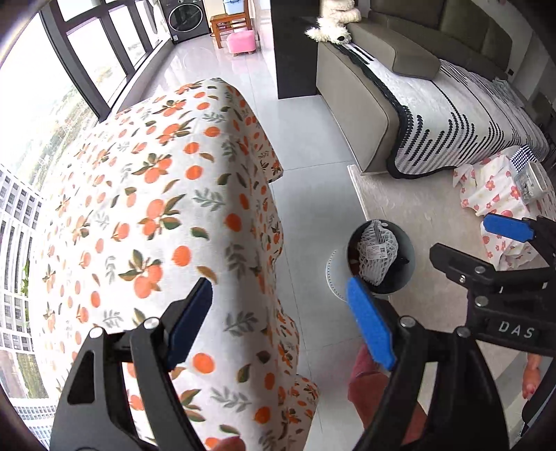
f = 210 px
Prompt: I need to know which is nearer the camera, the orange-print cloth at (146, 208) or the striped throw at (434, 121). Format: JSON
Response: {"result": "orange-print cloth"}

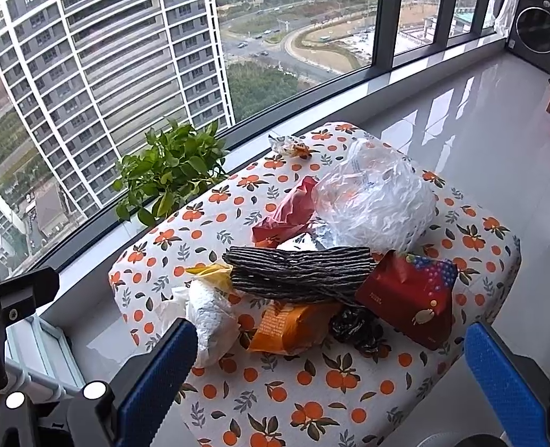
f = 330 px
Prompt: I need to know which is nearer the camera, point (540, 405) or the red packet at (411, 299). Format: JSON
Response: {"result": "point (540, 405)"}

